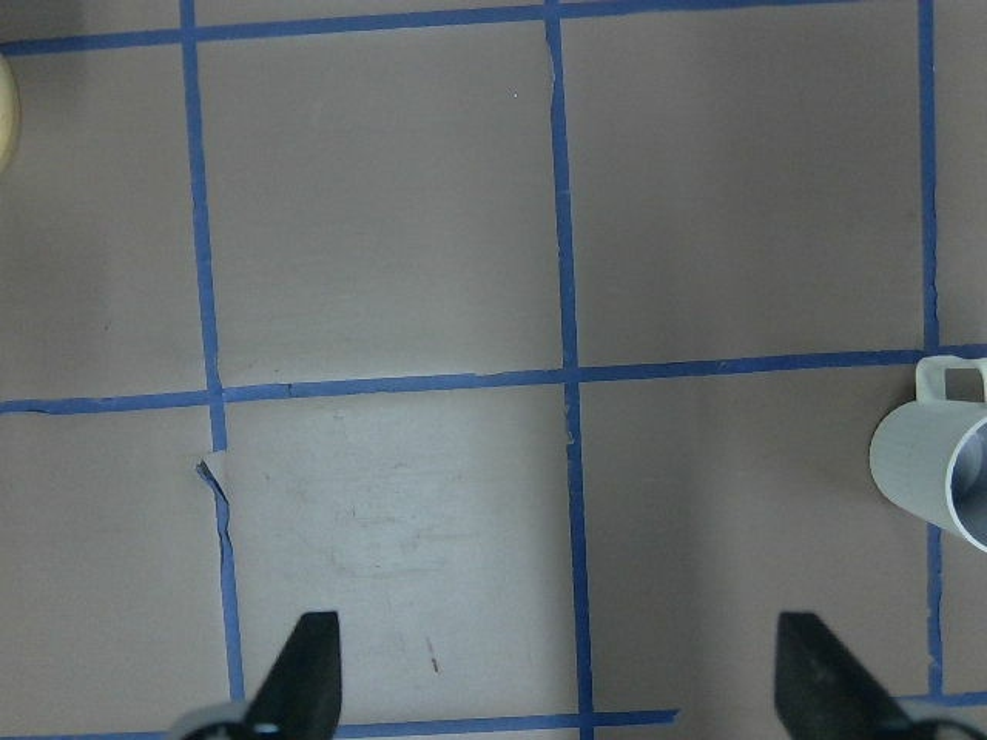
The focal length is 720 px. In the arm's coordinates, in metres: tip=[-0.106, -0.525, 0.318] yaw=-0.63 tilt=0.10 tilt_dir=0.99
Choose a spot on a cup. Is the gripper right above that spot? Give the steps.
Cup: at (930, 443)
Where the gripper would land: (523, 453)
Offset right in the image ≈ 0.233 m
Offset up in the image ≈ 0.010 m
Image right, in the arm's axes = (cos(yaw), sin(yaw)) = (cos(-0.63), sin(-0.63)) = (0.808, -0.589)
Image up, in the arm's axes = (-sin(yaw), cos(yaw)) = (0.589, 0.808)
Move = offset right × image right + offset up × image up = 0.233 × (0.808, -0.589) + 0.010 × (0.589, 0.808) = (0.194, -0.129) m
Goal = tip + move = (-0.106, -0.525) + (0.194, -0.129) = (0.088, -0.654) m
Length of the move = √(0.194² + (-0.129)²) = 0.233 m
Lined up (within 0.02 m)? 0.233 ≥ 0.02, so no
